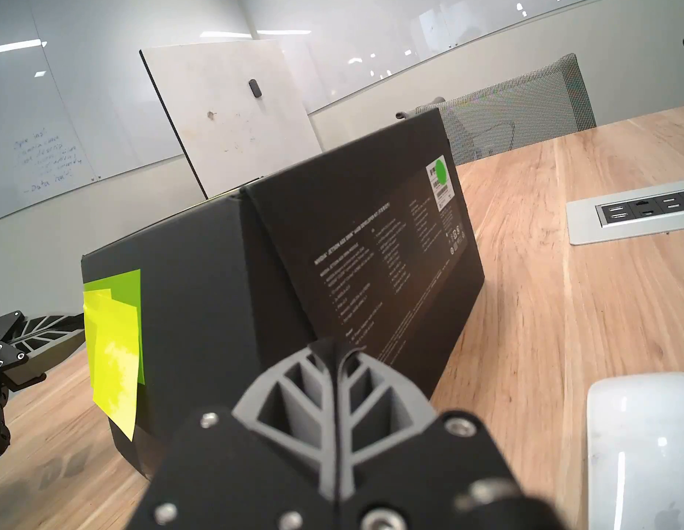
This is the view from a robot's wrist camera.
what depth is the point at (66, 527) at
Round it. 20 centimeters
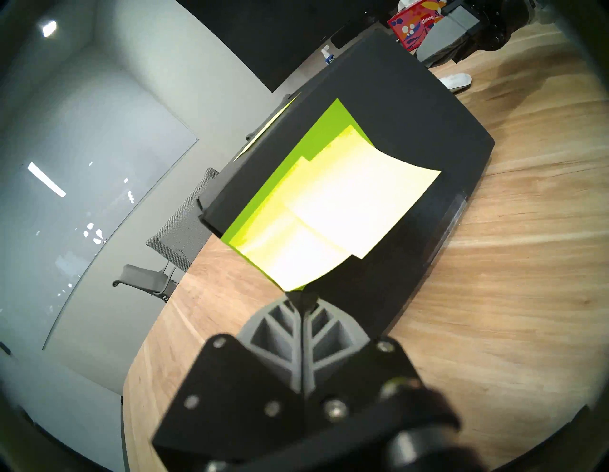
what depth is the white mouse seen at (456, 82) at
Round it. 31 centimeters
